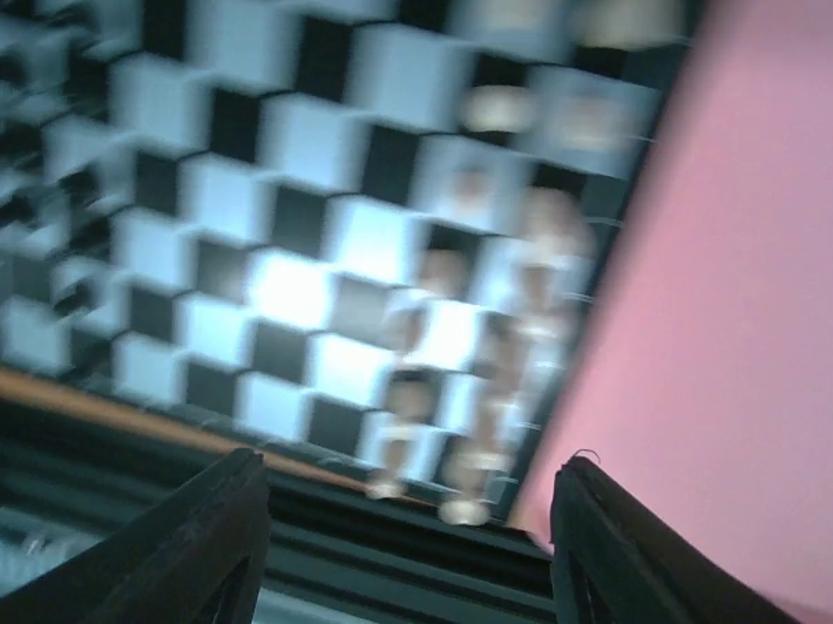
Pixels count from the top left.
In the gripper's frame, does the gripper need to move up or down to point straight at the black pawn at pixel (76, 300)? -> down
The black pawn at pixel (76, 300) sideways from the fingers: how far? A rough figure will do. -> left 16 cm
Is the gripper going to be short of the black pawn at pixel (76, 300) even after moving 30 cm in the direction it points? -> no
